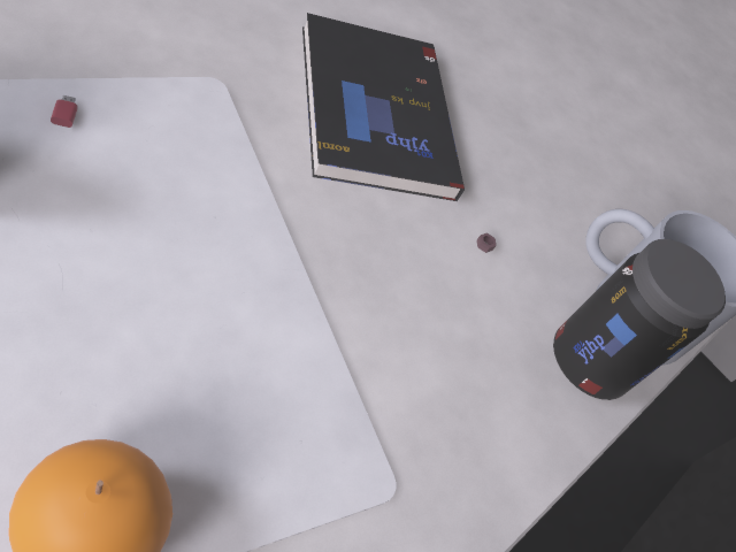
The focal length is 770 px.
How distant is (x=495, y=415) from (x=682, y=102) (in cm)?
49.4

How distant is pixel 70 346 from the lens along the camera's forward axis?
0.433m

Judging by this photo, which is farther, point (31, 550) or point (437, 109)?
point (437, 109)

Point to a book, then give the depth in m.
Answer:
(377,110), 0.615 m

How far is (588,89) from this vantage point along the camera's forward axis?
0.771 meters

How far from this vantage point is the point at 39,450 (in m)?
0.396

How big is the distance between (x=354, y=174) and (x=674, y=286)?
24.1 centimetres

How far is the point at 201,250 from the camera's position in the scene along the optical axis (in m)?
0.498

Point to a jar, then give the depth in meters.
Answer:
[638, 319], 0.471 meters

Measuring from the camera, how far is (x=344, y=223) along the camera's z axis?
55.6 cm

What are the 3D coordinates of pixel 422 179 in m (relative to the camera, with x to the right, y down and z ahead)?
(0.042, -0.073, 0.586)

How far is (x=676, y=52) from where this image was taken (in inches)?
34.77

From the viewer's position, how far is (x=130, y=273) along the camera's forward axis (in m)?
0.472

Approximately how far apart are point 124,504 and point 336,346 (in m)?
0.185

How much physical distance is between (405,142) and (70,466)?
14.23 inches

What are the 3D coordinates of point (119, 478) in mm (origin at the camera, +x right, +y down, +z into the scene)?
(-107, 87, 339)

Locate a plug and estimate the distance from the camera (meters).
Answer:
[64,112], 0.517 meters

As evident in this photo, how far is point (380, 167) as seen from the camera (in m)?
0.579

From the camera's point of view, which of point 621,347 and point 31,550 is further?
point 621,347

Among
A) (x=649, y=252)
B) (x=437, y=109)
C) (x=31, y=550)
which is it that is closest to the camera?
(x=31, y=550)
